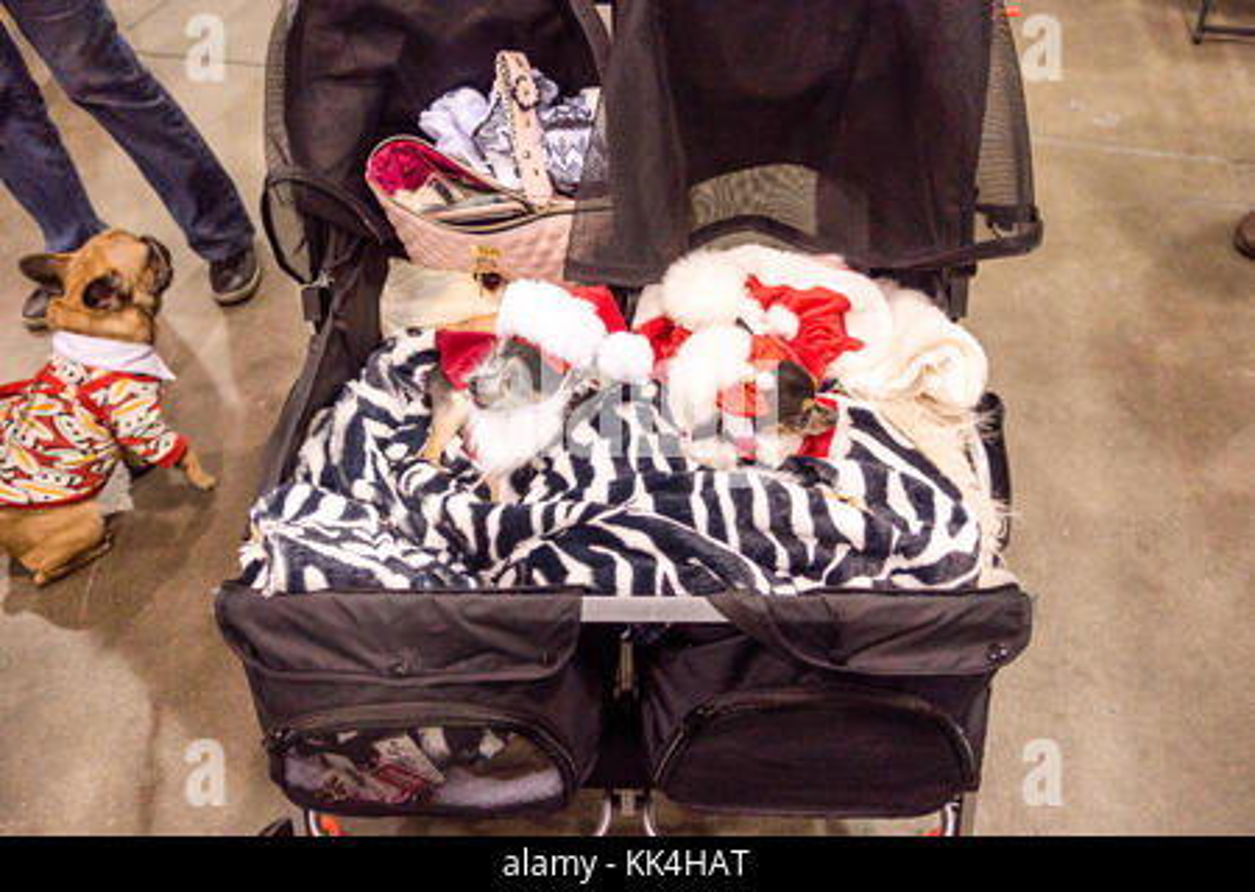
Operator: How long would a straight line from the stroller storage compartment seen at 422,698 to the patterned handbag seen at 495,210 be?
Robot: 58.3 cm
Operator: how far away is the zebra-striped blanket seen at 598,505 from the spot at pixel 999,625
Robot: 37.0 cm
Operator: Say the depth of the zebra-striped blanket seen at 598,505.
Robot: 116.5 cm
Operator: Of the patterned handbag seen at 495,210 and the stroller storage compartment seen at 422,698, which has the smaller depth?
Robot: the stroller storage compartment
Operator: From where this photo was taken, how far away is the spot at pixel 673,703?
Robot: 113.0 cm
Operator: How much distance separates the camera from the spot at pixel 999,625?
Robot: 103.5 cm
